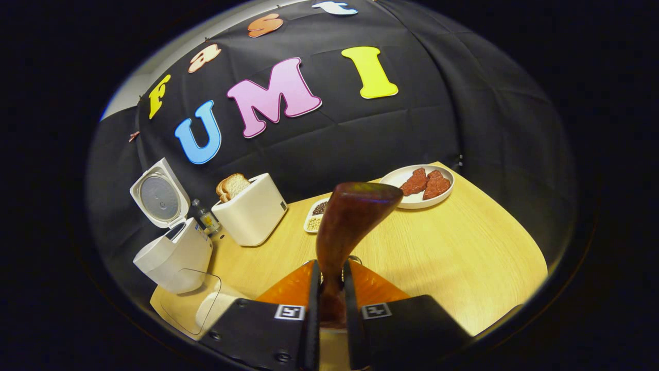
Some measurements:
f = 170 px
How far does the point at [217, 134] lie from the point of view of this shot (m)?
0.580 m
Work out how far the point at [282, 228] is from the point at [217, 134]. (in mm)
577 mm
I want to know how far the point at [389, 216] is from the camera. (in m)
0.329 m
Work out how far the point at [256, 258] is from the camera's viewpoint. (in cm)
35.6 cm
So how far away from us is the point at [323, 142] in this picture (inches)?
23.3 in
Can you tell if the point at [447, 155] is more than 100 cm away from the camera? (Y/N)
N
